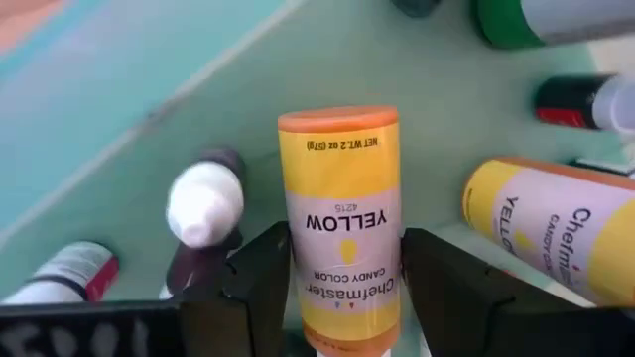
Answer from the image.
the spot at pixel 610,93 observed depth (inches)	4
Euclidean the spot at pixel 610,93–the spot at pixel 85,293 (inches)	7
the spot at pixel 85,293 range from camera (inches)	4
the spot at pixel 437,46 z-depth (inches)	4
